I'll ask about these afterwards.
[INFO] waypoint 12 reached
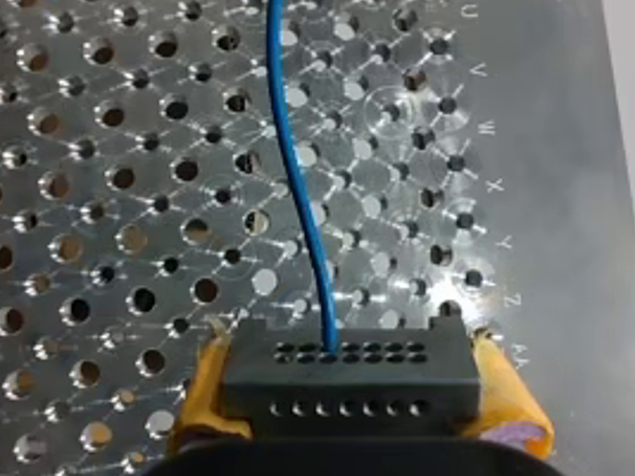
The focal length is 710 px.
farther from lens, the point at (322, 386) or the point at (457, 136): The point at (457, 136).
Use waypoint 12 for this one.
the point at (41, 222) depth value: 9 inches.
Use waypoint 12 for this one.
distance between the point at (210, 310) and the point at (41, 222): 2 inches.
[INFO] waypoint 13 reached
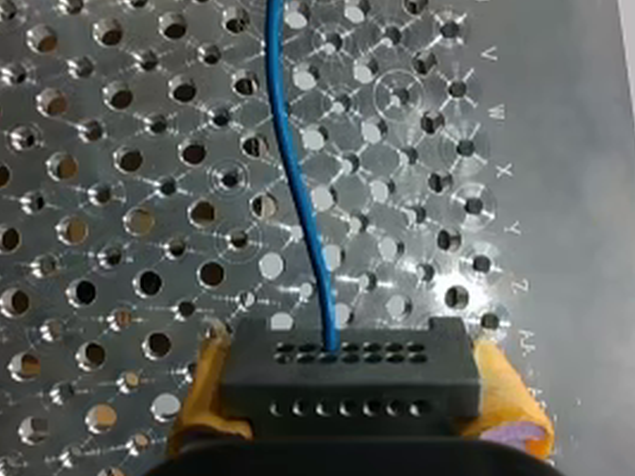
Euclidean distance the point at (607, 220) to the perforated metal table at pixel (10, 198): 8 inches.
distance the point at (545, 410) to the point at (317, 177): 4 inches.
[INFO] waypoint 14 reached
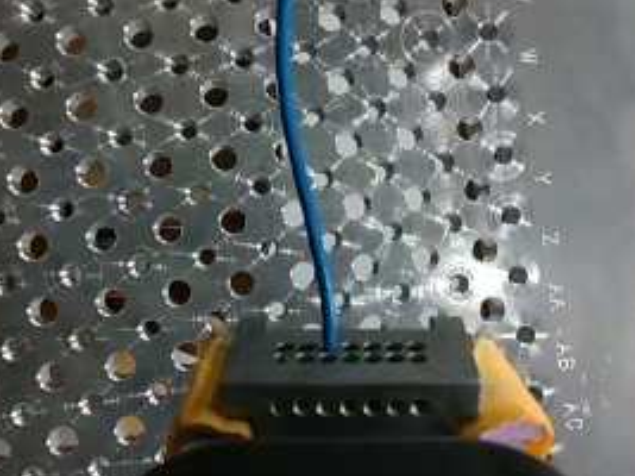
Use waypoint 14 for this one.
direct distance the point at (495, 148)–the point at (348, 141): 2 inches.
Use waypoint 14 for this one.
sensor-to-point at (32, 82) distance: 9 inches.
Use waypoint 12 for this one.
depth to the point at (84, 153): 9 inches.
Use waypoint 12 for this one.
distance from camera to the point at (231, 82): 9 inches.
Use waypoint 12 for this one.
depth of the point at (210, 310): 9 inches.
